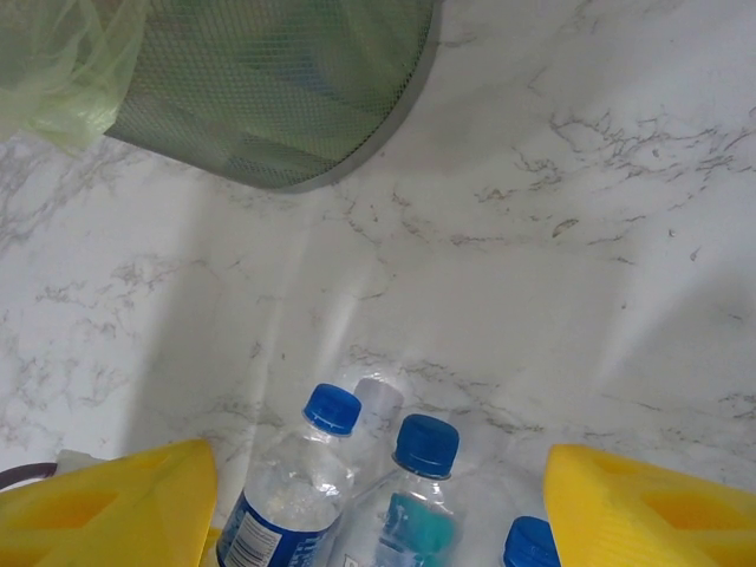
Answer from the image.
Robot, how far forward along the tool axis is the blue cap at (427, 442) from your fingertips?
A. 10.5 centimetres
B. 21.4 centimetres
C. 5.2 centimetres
A. 10.5 centimetres
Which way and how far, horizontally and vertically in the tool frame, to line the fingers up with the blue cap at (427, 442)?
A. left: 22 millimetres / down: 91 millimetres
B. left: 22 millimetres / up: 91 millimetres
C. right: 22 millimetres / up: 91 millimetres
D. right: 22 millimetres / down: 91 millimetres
D. right: 22 millimetres / down: 91 millimetres
